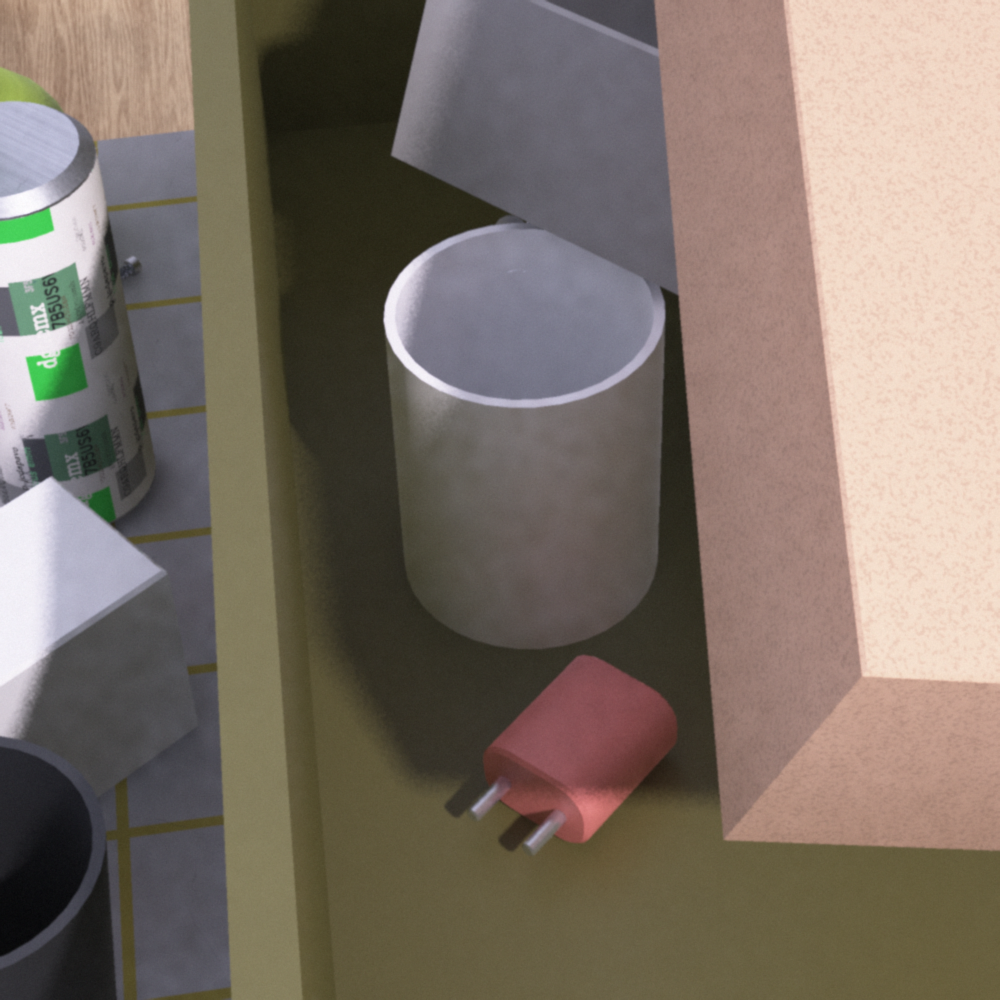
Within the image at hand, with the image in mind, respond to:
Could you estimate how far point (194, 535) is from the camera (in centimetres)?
72.2

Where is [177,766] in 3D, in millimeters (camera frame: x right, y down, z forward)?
(-93, 77, 658)

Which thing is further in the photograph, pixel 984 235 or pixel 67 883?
pixel 67 883

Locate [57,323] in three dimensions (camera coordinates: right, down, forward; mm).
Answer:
(-127, -51, 659)

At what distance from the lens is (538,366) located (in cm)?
70.1

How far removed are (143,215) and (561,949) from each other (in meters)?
0.351

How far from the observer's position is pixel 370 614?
2.271 feet

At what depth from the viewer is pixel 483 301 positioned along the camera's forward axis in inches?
26.75

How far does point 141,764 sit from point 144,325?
7.65 inches

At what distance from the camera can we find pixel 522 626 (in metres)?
0.674

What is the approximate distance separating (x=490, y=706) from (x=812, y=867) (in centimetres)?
10.6

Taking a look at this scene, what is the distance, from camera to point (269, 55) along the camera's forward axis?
2.751 ft

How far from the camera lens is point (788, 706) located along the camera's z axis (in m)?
0.429

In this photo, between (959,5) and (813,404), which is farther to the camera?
(959,5)

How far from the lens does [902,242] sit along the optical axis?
436 mm

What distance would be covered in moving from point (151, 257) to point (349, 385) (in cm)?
10.4

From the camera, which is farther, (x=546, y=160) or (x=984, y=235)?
(x=546, y=160)
